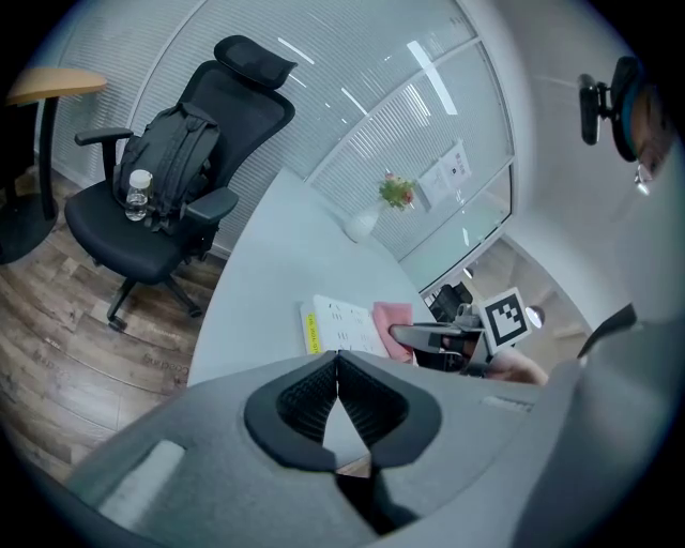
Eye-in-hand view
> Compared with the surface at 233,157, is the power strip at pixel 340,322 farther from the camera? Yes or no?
no
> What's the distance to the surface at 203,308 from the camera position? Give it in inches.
Depth: 27.7 inches.
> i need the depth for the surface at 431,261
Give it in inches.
Close to 65.4 inches.
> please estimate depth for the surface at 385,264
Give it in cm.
78.7 centimetres, roughly.
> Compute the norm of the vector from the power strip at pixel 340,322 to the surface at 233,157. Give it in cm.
Roughly 75.0 centimetres in a straight line.
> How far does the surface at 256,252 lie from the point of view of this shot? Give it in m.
0.207 metres or so.
